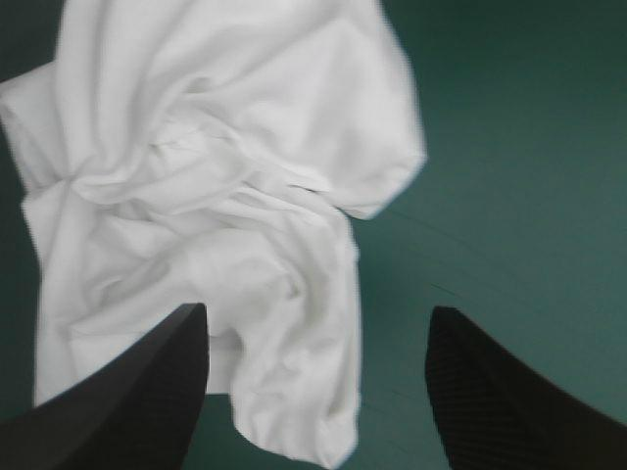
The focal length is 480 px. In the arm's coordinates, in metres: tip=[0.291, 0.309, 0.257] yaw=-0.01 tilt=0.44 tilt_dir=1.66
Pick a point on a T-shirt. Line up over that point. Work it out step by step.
T-shirt: at (217, 176)
Spot straight below the gripper: (324, 292)
Gap right in the picture ≈ -0.054 m
Gap up in the picture ≈ 0.057 m
Picture right, in the arm's axes = (cos(yaw), sin(yaw)) = (cos(-0.01), sin(-0.01)) = (1.000, -0.010)
Picture up, in the arm's axes = (-sin(yaw), cos(yaw)) = (0.010, 1.000)
Move = gap right * picture right + gap up * picture up = -0.054 * (1.000, -0.010) + 0.057 * (0.010, 1.000) = (-0.053, 0.058) m
New position = tip + move = (0.291, 0.309) + (-0.053, 0.058) = (0.238, 0.367) m
Distance to move = sqrt((-0.053)^2 + 0.058^2) = 0.079 m
Lined up to begin with (within 0.02 m)? 0.079 >= 0.02, so no
